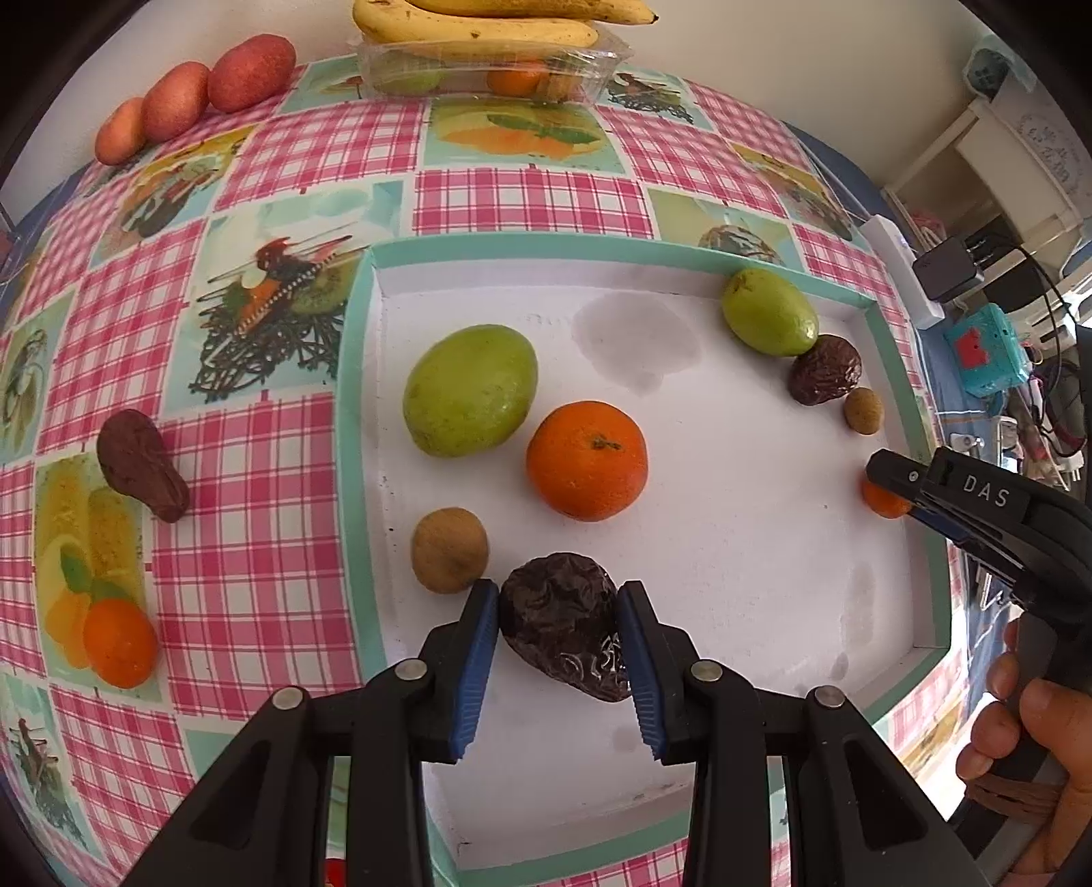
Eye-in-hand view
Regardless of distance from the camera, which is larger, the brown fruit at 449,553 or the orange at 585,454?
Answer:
orange
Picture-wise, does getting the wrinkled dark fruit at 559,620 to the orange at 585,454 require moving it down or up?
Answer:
up
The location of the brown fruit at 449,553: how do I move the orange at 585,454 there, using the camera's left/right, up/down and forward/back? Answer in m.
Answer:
left: 0.040, then down: 0.029, then back: 0.004
